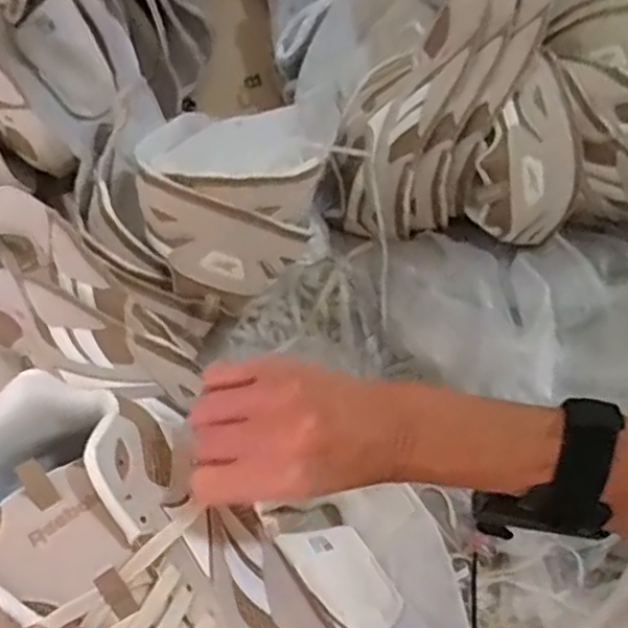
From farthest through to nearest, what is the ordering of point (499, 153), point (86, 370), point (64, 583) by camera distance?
1. point (499, 153)
2. point (86, 370)
3. point (64, 583)

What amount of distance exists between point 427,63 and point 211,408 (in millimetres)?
534

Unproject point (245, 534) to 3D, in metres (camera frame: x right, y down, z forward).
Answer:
(-0.036, 0.116, 0.356)

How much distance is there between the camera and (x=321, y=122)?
2.969 ft

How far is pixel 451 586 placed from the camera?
1.908 ft

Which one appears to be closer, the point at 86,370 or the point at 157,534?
the point at 157,534

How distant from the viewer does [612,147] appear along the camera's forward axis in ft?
2.347

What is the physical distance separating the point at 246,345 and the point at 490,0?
39.7 cm

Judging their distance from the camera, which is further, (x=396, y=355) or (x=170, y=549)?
(x=396, y=355)

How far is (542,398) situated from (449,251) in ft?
0.574

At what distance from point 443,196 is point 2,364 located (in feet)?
1.540

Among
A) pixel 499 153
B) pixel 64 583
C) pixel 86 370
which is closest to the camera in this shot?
pixel 64 583

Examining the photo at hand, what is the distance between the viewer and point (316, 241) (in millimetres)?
809

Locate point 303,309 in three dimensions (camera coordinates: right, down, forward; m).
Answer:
(-0.013, 0.001, 0.813)

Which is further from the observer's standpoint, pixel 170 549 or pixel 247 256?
pixel 247 256

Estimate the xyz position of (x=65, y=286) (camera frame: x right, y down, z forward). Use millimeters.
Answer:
(-224, -21, 641)

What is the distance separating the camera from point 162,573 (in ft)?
1.001

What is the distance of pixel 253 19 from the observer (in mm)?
1042

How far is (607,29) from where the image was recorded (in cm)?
80.2

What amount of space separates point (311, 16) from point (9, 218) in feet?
1.421

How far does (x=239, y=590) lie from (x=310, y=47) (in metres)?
0.727

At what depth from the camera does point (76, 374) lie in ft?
2.046

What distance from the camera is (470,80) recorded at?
0.720 meters
